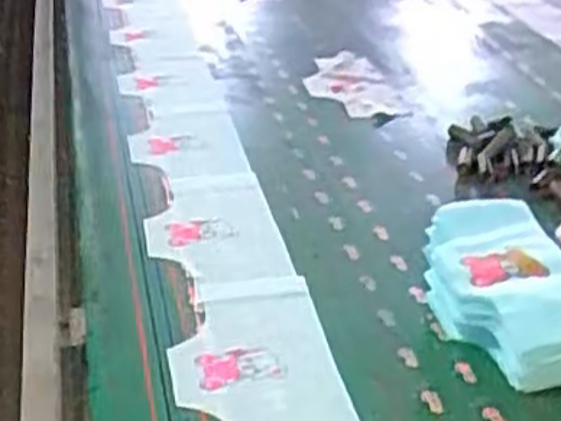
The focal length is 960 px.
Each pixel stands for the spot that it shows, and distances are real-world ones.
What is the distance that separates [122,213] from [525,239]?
0.509 m

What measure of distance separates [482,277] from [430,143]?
52.8 cm

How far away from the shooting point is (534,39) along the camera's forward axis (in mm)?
1929

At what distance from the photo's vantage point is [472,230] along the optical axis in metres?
1.102

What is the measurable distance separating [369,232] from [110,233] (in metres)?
0.335

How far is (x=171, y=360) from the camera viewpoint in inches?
39.26

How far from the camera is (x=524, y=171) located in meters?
1.409

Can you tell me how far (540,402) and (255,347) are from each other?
0.990 ft

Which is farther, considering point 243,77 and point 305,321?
point 243,77

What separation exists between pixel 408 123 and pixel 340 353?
0.655 metres

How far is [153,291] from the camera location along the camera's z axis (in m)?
1.129

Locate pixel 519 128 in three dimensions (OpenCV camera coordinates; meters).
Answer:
(0.367, -0.127, 1.462)

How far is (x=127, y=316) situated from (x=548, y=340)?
0.482 metres

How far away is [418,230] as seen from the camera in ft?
4.235

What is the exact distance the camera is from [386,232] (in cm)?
127.3

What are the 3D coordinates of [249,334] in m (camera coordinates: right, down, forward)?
(-0.034, 0.136, 1.052)

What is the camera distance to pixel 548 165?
1.370 meters

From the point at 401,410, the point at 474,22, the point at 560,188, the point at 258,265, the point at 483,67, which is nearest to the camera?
the point at 401,410

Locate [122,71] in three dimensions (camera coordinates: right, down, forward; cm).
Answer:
(-29.1, -25.6, 181.6)

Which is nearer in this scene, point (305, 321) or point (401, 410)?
point (401, 410)

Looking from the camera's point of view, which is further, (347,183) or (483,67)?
(483,67)

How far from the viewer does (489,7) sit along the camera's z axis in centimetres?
210.0

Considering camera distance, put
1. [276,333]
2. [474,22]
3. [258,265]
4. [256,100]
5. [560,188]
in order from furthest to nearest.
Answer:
[474,22] > [256,100] > [560,188] > [258,265] > [276,333]
